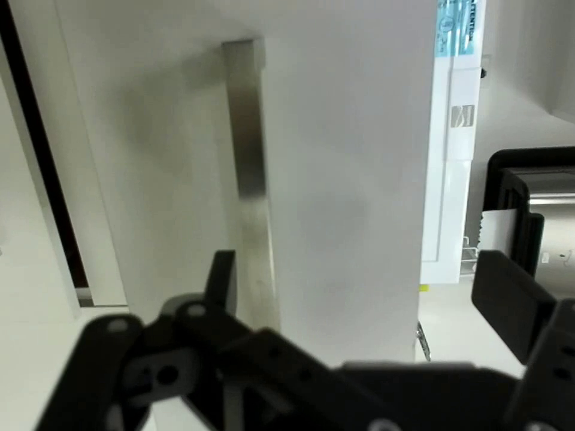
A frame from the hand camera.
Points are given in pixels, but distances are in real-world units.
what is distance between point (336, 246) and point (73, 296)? Roughly 0.497 m
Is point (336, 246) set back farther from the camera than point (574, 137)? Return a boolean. False
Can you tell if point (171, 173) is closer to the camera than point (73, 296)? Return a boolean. True
